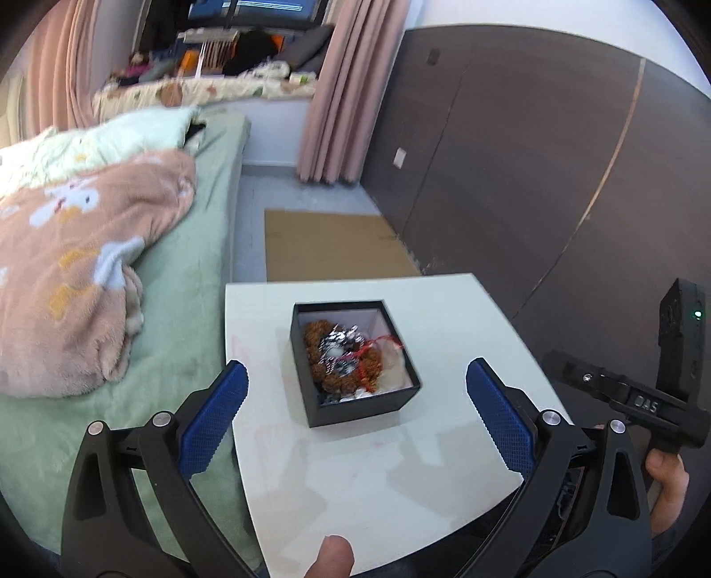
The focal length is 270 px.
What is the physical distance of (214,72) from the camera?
1265mm

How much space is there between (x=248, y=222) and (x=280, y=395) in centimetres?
116.8

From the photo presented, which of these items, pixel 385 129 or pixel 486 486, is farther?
pixel 385 129

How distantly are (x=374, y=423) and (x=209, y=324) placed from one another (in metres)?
0.229

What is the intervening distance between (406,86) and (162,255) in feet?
5.004

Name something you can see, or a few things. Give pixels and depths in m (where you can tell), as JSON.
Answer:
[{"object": "pink blanket", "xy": [80, 266]}, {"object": "black square box", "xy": [391, 402], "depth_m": 0.252}, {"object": "dark panelled wall", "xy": [533, 177], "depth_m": 0.677}, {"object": "white table", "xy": [355, 479], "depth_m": 0.213}, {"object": "bed", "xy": [195, 276], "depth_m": 0.348}]

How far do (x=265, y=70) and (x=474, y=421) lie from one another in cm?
199.8

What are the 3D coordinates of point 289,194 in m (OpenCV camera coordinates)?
(-0.398, -0.544, 1.550)

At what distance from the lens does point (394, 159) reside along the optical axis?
4.702 feet

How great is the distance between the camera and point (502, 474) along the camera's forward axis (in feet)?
0.758

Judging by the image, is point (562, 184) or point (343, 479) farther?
point (562, 184)

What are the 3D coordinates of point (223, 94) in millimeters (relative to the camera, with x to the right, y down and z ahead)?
(-780, -1124, 1177)

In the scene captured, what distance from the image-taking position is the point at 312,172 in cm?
162.8

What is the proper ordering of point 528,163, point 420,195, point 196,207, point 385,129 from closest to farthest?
point 196,207, point 528,163, point 420,195, point 385,129

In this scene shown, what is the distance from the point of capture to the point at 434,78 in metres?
1.025

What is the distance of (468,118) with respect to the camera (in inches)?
35.09

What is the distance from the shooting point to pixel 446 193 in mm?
1073

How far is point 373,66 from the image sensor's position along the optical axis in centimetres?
123.4
